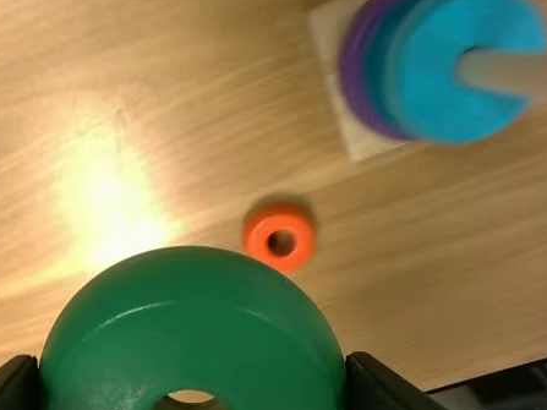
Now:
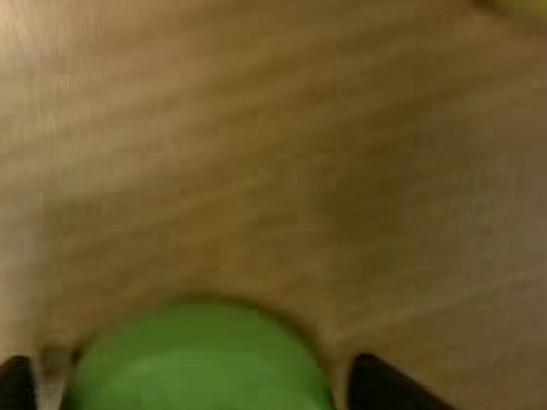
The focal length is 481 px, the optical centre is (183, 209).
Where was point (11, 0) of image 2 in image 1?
out of view
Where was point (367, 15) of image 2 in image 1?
out of view
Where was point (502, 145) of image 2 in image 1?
out of view
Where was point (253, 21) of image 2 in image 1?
out of view
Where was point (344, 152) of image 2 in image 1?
out of view
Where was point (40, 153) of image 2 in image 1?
out of view
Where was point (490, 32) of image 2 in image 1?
out of view
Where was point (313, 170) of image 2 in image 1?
out of view
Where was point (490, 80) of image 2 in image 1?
out of view
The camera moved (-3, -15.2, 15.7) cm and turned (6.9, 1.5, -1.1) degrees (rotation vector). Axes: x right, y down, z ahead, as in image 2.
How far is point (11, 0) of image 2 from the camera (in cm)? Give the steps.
Match in image 1: out of view, so can't triangulate
Depth by eye ≈ 8.3 cm
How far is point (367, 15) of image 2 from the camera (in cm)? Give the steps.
Match in image 1: out of view, so can't triangulate
Depth by eye ≈ 8.3 cm
